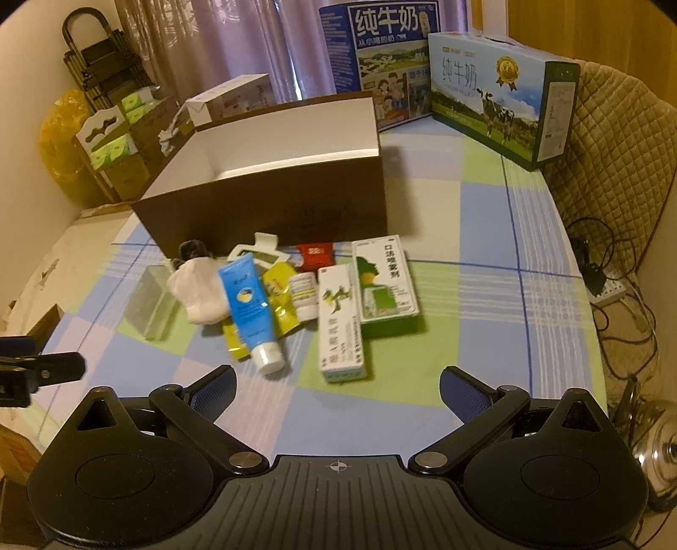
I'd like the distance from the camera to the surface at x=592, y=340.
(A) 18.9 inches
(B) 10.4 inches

B

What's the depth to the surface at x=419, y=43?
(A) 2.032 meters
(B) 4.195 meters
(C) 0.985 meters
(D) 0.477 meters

D

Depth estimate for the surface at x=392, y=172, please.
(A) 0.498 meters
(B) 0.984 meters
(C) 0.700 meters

A

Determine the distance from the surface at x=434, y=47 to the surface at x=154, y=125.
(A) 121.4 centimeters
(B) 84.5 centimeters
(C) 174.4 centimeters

A

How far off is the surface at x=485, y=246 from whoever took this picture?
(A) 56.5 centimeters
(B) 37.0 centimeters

B

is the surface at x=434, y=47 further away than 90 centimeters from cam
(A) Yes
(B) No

B

